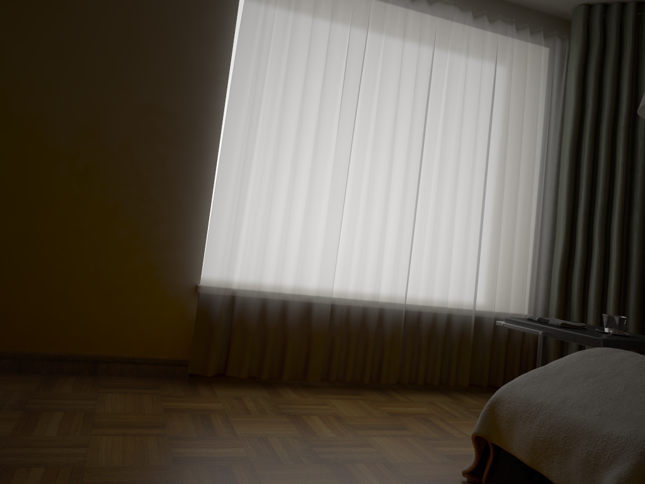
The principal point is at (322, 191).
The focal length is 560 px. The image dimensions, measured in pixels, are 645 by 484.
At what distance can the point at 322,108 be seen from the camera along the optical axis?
121 inches

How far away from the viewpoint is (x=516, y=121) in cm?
352

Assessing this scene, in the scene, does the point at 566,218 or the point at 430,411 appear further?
the point at 566,218

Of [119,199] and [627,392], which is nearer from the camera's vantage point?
[627,392]

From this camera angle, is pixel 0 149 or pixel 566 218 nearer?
pixel 0 149

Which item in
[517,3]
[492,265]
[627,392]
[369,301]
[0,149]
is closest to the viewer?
[627,392]

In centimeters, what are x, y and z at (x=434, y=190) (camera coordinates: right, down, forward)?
(67, -1, 330)

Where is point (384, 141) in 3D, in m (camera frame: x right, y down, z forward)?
(0.36, -0.29, 3.21)

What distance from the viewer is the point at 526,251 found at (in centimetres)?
344

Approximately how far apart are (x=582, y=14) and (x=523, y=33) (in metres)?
0.38

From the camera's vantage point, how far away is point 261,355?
9.50ft

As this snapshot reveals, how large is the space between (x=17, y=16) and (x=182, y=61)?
789mm

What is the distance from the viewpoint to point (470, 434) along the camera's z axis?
2482 mm

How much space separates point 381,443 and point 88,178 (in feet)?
6.01

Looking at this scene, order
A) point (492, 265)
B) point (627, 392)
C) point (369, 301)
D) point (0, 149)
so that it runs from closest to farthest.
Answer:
point (627, 392) → point (0, 149) → point (369, 301) → point (492, 265)

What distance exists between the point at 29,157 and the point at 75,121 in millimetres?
273

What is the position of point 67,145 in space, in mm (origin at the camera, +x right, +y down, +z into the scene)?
(-1248, -225, 2719)

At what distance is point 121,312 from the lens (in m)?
2.76

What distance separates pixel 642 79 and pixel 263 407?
2886 millimetres

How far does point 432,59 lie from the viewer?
331cm

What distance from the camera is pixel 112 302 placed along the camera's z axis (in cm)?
275

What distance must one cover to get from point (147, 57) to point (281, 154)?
2.79ft

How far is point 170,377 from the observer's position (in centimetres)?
281
